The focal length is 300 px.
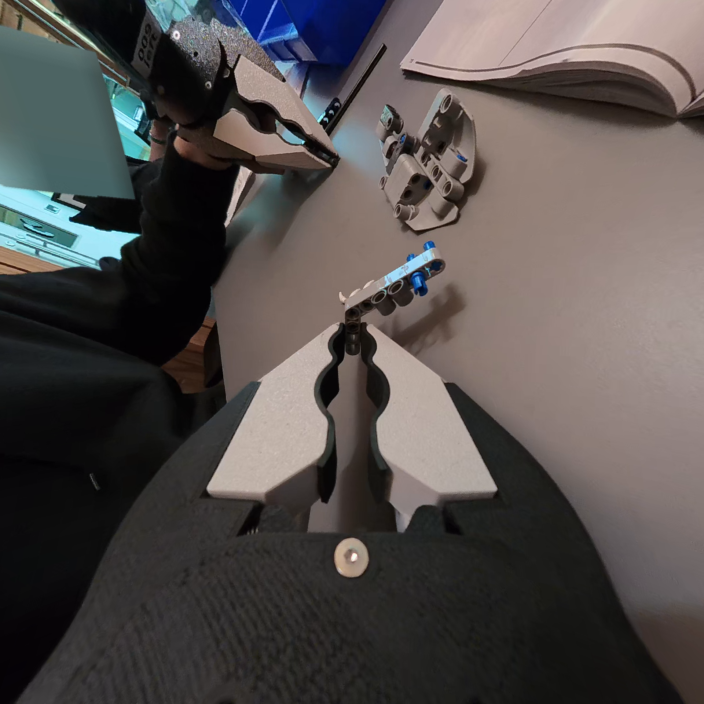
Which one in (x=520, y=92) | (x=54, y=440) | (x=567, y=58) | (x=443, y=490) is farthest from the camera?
(x=54, y=440)

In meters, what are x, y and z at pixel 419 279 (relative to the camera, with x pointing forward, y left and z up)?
(0.114, -0.026, 0.028)

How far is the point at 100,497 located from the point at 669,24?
36.2cm

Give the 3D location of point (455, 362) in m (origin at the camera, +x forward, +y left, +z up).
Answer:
(0.126, -0.044, -0.005)

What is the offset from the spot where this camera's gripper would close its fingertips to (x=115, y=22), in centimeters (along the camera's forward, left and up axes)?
(3.6, 15.1, 19.7)

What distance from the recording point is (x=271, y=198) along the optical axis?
1.131 ft

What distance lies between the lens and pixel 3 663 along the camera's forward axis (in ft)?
0.482

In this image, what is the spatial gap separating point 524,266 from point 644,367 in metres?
0.052

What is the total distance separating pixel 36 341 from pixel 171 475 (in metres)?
0.326

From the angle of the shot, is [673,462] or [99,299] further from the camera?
[99,299]

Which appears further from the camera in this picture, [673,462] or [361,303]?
[361,303]

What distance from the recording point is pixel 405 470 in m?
0.068

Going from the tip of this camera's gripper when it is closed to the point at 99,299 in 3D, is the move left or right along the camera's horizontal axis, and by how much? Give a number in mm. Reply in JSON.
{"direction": "left", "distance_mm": 297}

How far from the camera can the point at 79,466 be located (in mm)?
217

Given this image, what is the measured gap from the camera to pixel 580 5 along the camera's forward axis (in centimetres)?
11.9

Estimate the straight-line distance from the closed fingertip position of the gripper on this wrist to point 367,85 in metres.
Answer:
0.236

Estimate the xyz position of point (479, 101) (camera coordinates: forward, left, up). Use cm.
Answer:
(15.7, -6.8, 13.4)

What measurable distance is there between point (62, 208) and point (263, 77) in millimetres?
5530

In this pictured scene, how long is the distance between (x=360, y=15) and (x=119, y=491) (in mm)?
451

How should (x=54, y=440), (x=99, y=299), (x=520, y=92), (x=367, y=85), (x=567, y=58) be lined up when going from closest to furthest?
(x=567, y=58) < (x=520, y=92) < (x=54, y=440) < (x=367, y=85) < (x=99, y=299)

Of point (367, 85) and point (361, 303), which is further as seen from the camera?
point (367, 85)

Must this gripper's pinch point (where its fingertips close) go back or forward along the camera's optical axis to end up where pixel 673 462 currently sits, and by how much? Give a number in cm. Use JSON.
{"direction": "back", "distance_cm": 7.7}

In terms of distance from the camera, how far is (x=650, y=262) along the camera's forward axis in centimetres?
9.0

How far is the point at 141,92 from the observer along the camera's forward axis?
1.483 meters

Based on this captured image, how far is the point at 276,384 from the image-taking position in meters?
0.093

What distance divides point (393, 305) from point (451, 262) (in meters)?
0.041

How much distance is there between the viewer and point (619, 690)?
0.123 feet
